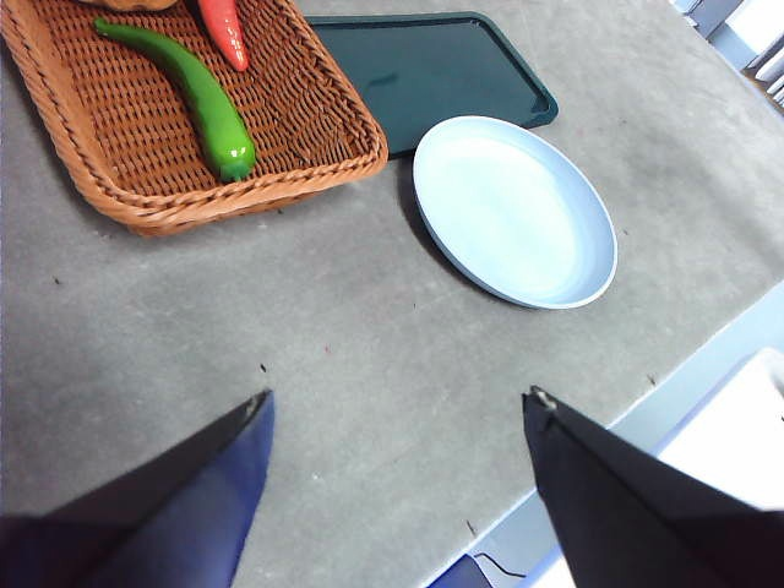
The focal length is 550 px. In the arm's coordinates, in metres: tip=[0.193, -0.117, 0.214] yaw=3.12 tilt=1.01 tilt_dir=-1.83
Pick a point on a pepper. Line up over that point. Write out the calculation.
Pepper: pixel (211, 103)
Spot straight below the gripper: (259, 572)
Error right in the picture ~ -0.079 m
Error up in the picture ~ 0.268 m
Picture right, in the arm's axes = (cos(yaw), sin(yaw)) = (cos(3.12), sin(3.12)) = (-1.000, 0.022)
Picture up, in the arm's axes = (-sin(yaw), cos(yaw)) = (-0.022, -1.000)
Move = error right * picture right + error up * picture up = -0.079 * (-1.000, 0.022) + 0.268 * (-0.022, -1.000) = (0.073, -0.270) m
New position = tip + move = (0.193, -0.117) + (0.073, -0.270) = (0.266, -0.387) m
Length of the move = sqrt(0.073**2 + (-0.270)**2) = 0.280 m
Lined up before the move (within 0.02 m)? 0.280 >= 0.02, so no
